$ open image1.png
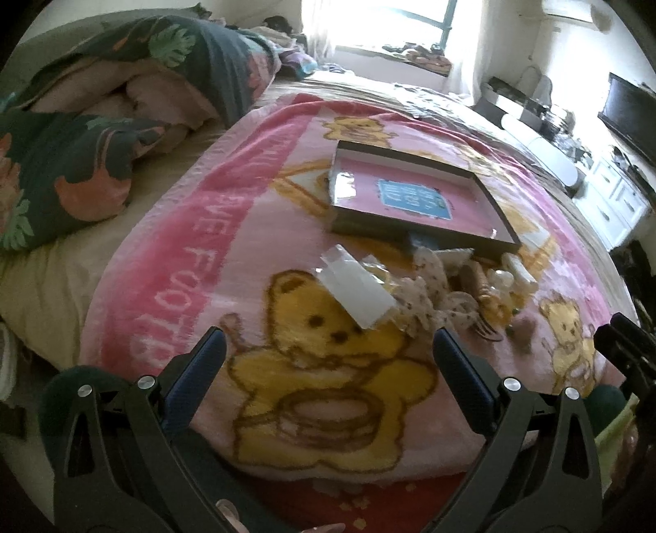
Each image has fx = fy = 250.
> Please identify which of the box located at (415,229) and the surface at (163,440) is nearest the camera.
the surface at (163,440)
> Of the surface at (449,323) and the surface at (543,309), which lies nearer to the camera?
the surface at (449,323)
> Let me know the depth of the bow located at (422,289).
20.3 centimetres
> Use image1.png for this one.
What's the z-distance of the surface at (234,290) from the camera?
24.2 centimetres
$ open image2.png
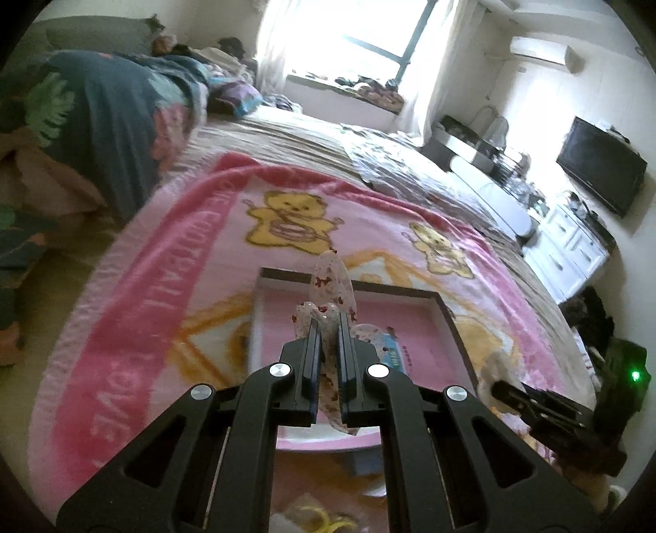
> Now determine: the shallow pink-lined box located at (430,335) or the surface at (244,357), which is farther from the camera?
the shallow pink-lined box located at (430,335)
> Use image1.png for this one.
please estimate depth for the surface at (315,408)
18.5 centimetres
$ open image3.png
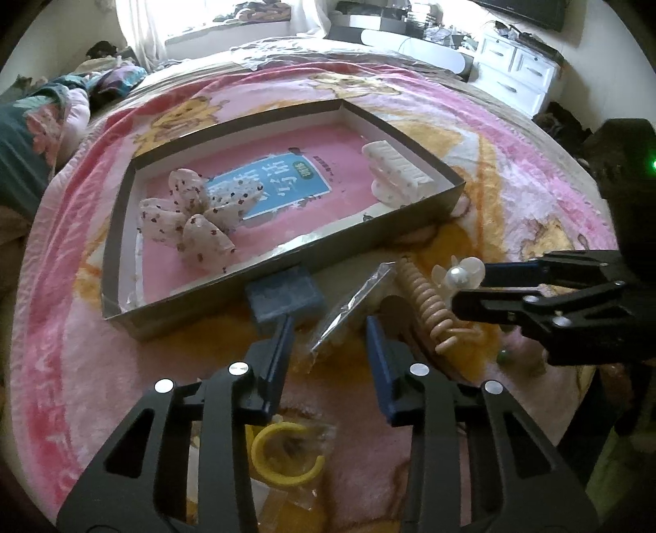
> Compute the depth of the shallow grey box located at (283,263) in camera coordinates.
14.7 centimetres
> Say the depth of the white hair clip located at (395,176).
20.5 centimetres
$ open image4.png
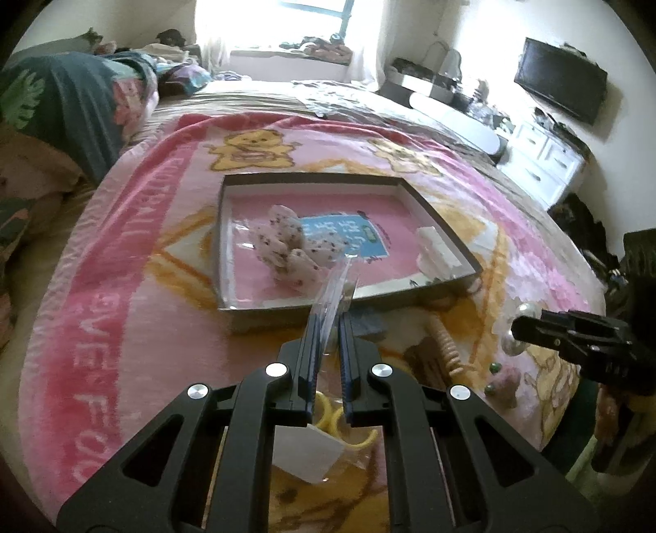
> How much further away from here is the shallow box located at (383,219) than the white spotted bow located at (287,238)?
11.0 centimetres
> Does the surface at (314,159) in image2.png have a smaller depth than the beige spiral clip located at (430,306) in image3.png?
no
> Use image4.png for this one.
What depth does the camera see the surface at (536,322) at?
13.0 centimetres
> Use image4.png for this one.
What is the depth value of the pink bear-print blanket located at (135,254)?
24.4 centimetres
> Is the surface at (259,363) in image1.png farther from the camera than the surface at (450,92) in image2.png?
no
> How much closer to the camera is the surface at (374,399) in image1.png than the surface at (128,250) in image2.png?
10.0 centimetres
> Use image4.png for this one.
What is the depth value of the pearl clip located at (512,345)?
14.7 centimetres
